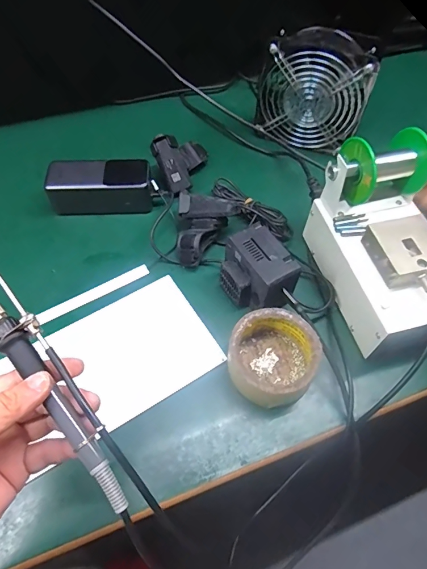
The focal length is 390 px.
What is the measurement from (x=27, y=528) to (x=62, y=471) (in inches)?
1.94

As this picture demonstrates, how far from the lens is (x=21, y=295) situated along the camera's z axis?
46.5 cm

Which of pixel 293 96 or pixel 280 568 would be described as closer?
pixel 293 96

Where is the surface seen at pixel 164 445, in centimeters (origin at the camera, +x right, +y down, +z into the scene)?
(-4.6, 15.4, 36.9)

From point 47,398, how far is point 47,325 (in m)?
0.200

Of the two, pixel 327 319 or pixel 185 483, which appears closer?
pixel 185 483

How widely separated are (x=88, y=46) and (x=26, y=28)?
19.5 centimetres

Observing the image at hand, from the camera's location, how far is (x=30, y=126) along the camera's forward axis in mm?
594

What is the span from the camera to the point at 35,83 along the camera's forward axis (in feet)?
3.909

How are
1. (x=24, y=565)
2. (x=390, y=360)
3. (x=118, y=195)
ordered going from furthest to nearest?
(x=118, y=195) > (x=390, y=360) > (x=24, y=565)

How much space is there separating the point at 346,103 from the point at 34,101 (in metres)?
1.094

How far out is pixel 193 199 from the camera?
0.485 meters

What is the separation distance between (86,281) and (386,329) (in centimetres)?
33.5

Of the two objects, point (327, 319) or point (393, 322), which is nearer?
point (393, 322)

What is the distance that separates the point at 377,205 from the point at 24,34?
1123 mm

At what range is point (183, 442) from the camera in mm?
372

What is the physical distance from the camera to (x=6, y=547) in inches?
12.72

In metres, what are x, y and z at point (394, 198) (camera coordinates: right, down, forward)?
(0.212, -0.101, 0.453)

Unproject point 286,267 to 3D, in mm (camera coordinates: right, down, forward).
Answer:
(76, -18, 400)

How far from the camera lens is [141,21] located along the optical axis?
46.26 inches

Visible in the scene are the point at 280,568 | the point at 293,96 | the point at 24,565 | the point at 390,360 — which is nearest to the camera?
the point at 24,565

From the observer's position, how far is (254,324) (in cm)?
40.9

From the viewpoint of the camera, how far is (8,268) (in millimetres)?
486
